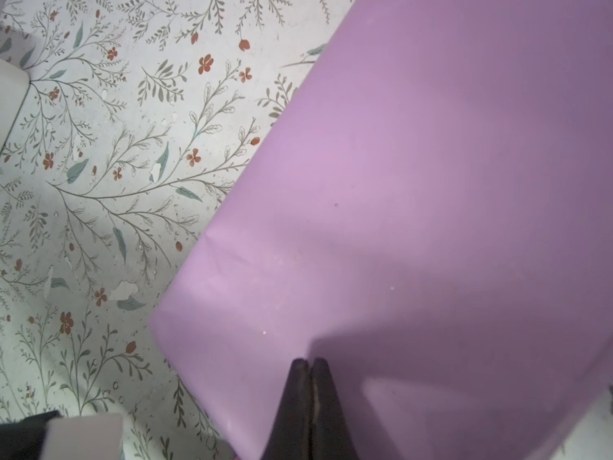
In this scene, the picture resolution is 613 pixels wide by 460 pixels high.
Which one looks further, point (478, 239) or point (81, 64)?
point (81, 64)

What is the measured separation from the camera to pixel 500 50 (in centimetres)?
8.7

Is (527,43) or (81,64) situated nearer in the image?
(527,43)

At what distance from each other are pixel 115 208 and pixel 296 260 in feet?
0.749

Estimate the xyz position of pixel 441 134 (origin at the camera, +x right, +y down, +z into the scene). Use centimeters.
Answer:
(4.5, -3.0, 9.0)

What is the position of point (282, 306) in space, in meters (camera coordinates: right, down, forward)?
(-0.009, 0.026, 0.103)

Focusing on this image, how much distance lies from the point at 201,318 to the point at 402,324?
78 mm

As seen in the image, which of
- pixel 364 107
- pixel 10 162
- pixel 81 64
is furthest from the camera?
pixel 10 162

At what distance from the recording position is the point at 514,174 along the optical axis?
3.23 inches

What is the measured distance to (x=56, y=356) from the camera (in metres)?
0.254

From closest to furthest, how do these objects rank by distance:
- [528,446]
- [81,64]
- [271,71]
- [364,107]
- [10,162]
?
[528,446], [364,107], [271,71], [81,64], [10,162]

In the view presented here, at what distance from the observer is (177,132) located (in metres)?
0.237

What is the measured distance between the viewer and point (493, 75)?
8.7cm

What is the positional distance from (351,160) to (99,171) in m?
0.274

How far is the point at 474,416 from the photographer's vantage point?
8.0 cm

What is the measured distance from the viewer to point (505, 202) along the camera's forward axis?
82 mm

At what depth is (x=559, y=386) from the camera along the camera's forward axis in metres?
0.074

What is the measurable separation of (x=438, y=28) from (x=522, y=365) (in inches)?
4.15

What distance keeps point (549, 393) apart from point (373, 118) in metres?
0.092

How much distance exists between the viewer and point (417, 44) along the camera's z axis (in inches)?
3.79

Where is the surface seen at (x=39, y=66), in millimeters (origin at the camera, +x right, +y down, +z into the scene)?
(-320, -183, 326)

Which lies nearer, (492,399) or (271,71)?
(492,399)

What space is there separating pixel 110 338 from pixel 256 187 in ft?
0.699
